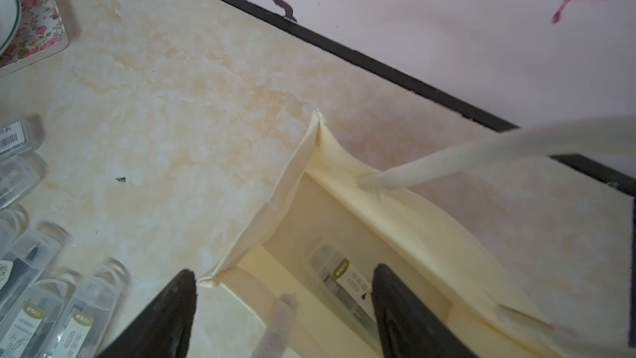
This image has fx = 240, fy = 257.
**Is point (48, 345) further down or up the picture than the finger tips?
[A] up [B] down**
[B]

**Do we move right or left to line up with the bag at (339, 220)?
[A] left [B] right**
[B]

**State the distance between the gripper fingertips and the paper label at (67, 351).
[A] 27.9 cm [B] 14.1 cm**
[A]

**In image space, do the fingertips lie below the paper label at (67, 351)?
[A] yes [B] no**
[B]

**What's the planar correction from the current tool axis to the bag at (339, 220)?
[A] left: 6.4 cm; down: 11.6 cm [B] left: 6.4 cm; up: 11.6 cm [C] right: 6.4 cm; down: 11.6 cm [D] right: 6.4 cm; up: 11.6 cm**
[C]

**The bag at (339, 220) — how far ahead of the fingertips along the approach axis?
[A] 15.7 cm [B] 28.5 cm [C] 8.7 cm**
[A]

